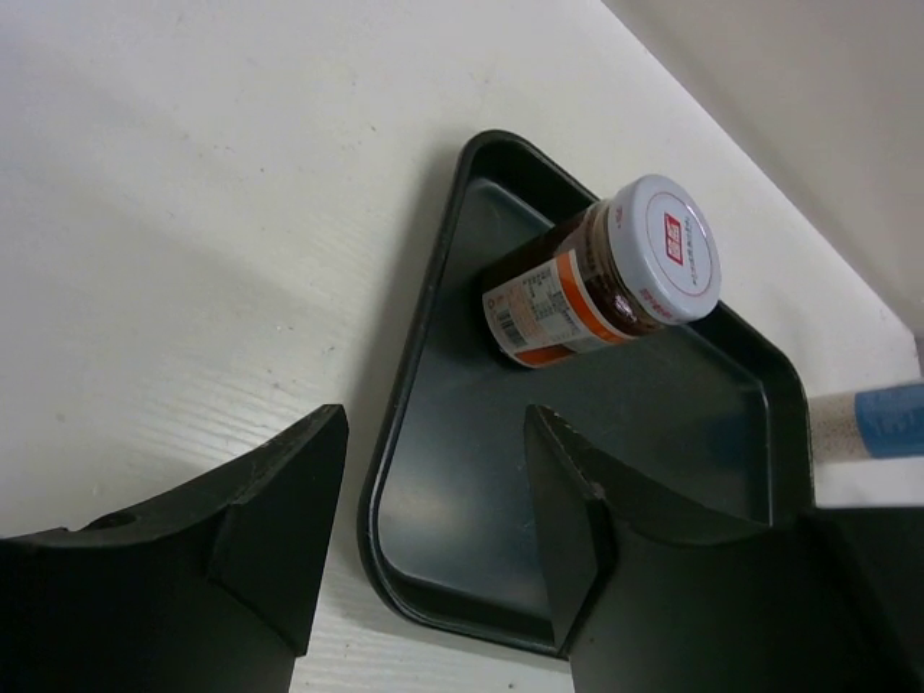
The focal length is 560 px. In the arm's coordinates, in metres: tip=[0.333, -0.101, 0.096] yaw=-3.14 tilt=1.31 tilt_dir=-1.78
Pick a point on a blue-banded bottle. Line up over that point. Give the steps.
Blue-banded bottle: at (872, 432)
Where the gripper would land: (306, 460)
Error right in the picture ≈ 0.430 m
Error up in the picture ≈ 0.056 m
Picture right, in the arm's axes = (cos(yaw), sin(yaw)) = (cos(-3.14), sin(-3.14)) = (-1.000, -0.002)
Picture up, in the arm's axes = (-sin(yaw), cos(yaw)) = (0.002, -1.000)
Move = error right × picture right + error up × picture up = 0.430 × (-1.000, -0.002) + 0.056 × (0.002, -1.000) = (-0.430, -0.057) m
New position = tip + move = (0.333, -0.101) + (-0.430, -0.057) = (-0.097, -0.158) m
Length of the move = √((-0.430)² + (-0.057)²) = 0.434 m
Lined up before the move (within 0.02 m)? 0.434 ≥ 0.02, so no
